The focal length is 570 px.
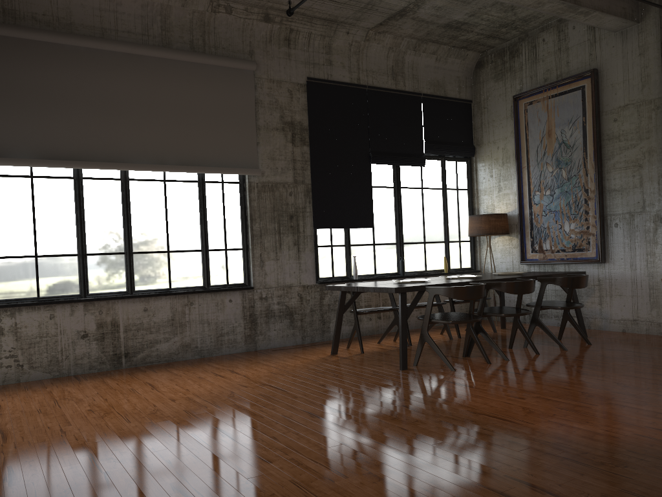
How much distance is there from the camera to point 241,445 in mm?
4356

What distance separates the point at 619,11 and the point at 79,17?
299 inches

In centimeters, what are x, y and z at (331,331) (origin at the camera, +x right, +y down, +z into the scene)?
(1, 108, 970)

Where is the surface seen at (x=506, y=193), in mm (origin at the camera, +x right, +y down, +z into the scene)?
(3343, -1405, 10913)

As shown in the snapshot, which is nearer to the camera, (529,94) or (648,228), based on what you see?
(648,228)

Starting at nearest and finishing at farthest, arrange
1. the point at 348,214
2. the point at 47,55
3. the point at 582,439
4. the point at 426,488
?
1. the point at 426,488
2. the point at 582,439
3. the point at 47,55
4. the point at 348,214

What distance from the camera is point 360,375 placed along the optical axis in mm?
6708

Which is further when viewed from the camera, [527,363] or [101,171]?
[101,171]

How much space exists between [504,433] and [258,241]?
218 inches

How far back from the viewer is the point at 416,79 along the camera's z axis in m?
10.7

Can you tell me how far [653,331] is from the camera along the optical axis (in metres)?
8.64

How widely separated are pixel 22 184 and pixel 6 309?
161 centimetres

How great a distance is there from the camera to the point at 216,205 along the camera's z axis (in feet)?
28.8

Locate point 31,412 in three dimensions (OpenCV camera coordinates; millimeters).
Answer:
(-2978, 1445, 5694)

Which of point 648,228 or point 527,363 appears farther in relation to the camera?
point 648,228

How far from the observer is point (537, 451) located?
3925 mm

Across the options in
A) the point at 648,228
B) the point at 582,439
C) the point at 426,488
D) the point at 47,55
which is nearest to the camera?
the point at 426,488

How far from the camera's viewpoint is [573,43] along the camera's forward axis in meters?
9.55

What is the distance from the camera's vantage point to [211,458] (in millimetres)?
4096

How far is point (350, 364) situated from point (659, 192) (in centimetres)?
527

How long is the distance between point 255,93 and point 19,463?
6475 mm

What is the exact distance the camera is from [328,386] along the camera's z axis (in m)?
6.21

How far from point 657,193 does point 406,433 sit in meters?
6.35
